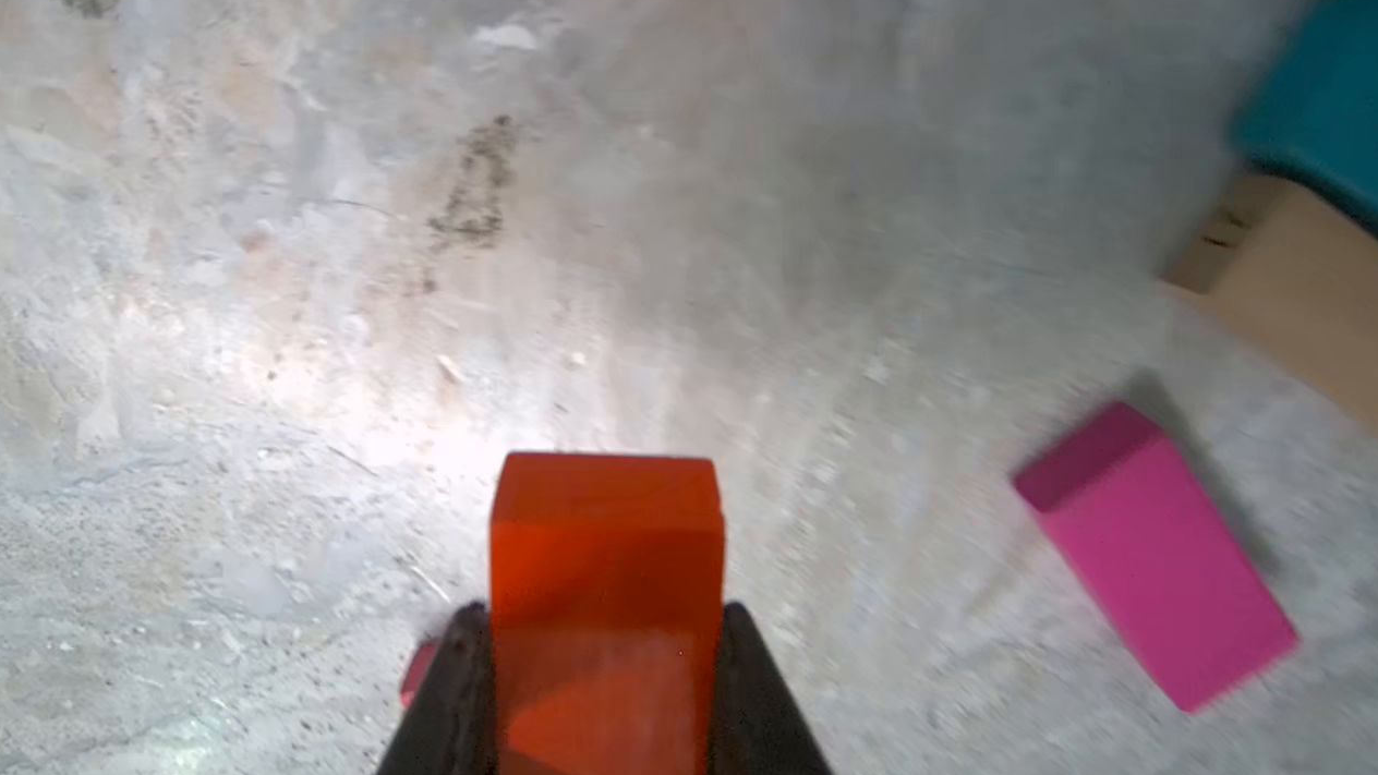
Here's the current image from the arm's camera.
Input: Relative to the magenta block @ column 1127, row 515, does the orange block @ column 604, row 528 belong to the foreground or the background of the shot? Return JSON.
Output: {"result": "the foreground"}
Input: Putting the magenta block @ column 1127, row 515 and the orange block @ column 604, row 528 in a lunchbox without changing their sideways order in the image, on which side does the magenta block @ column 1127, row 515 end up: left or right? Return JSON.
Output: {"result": "right"}
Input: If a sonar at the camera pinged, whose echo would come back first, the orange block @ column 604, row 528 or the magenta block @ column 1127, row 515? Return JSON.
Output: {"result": "the orange block"}
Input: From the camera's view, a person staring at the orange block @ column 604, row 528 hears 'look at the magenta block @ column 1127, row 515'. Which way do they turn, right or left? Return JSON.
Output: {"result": "right"}
